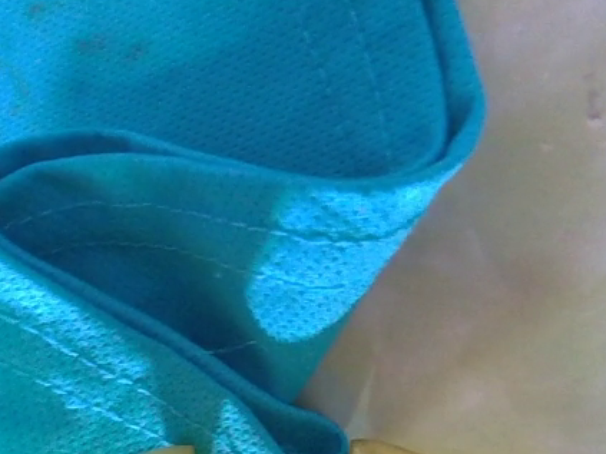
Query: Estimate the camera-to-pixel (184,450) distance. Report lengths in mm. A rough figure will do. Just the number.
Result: 84
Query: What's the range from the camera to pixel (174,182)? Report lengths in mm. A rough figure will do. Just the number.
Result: 80
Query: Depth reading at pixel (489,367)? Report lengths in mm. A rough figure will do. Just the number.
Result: 86
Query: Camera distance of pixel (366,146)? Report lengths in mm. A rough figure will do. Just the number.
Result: 83
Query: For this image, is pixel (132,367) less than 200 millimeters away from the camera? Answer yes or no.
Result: Yes
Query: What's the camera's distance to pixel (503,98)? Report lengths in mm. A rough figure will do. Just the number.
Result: 79
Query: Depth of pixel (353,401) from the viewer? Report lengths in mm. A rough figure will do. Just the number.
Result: 94
